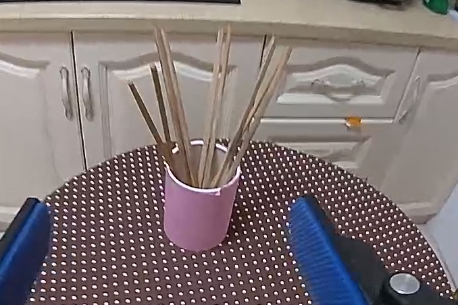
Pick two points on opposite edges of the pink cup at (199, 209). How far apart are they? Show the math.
Physical span ≈ 7.5 cm
Endpoints: (164, 208), (232, 210)
Apparent span = √((232 - 164)² + (210 - 208)²) = 68 px
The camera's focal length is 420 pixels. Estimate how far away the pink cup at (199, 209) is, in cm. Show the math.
Distance from the camera = focal length × physical span / apparent span = 420 × 7.5 / 68 = 46.3 cm
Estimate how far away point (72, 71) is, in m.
0.872
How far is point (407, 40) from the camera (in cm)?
83.6
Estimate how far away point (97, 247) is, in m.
0.461
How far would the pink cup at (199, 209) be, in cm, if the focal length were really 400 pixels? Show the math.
Distance from the camera = focal length × physical span / apparent span = 400 × 7.5 / 68 = 44.1 cm
